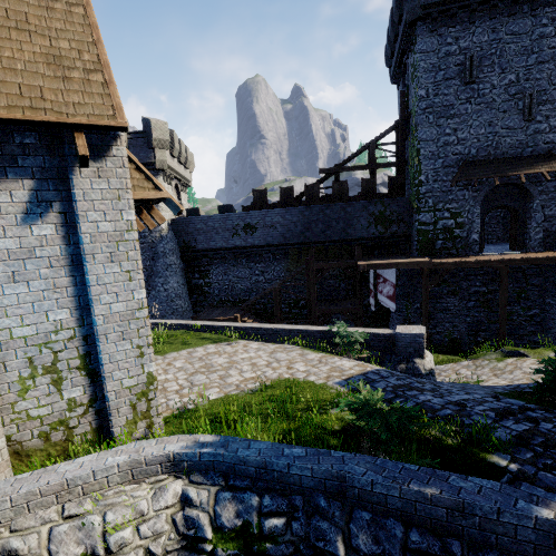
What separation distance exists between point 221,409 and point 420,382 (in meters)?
5.39

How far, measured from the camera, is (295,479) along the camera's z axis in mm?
5103

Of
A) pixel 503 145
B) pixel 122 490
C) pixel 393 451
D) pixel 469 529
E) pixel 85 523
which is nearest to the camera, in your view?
pixel 469 529

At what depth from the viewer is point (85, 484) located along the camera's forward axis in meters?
5.06

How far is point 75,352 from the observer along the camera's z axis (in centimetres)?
634

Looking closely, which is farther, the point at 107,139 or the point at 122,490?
the point at 107,139

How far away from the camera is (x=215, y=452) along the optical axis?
546cm

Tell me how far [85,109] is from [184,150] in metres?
26.6

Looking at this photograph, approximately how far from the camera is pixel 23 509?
185 inches

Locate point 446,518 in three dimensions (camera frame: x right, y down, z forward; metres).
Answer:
(2.07, 2.98, 4.39)

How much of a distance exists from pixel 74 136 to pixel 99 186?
2.80 ft

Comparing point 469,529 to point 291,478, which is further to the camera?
point 291,478

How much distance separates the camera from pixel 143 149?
2510 centimetres

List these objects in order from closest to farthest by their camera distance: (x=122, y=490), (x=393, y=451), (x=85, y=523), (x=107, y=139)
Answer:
(x=85, y=523) < (x=122, y=490) < (x=393, y=451) < (x=107, y=139)

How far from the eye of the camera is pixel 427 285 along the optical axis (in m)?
21.4

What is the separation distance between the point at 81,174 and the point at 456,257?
21.6 metres

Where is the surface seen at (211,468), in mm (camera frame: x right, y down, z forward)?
(-1075, 3049, 5497)

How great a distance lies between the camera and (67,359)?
20.6 feet

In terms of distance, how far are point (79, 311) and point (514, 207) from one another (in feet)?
82.8

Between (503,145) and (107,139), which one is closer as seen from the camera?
(107,139)

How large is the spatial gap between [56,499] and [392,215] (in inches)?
983

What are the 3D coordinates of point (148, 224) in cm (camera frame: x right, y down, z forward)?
(-334, -136, 908)

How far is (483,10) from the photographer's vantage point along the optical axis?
21511 millimetres
